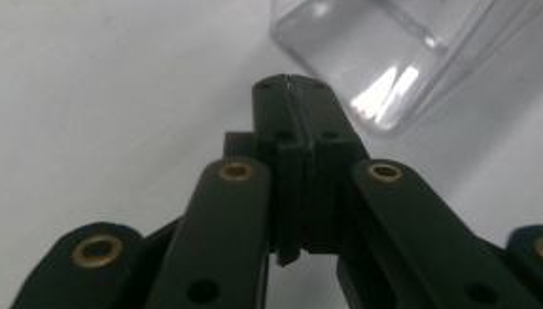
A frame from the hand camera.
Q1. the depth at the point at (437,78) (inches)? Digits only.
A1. 5.6

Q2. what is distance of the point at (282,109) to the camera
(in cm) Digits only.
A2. 9.9

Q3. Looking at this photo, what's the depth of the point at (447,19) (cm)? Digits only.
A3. 15.1

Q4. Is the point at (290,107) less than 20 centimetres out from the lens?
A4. yes

